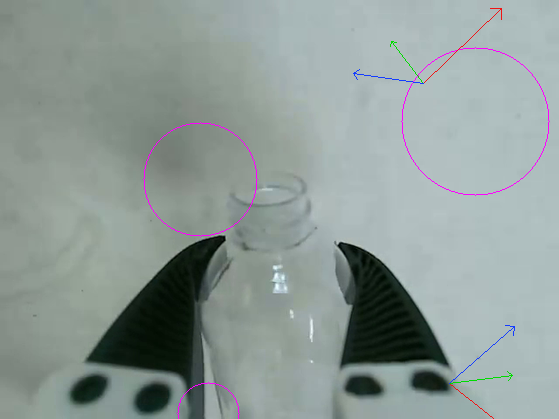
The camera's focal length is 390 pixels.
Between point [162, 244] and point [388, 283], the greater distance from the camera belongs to point [162, 244].
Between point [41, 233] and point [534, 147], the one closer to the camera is point [534, 147].
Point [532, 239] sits 5.9 in from the camera.
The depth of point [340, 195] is 6.0 in.
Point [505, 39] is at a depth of 4.7 in.
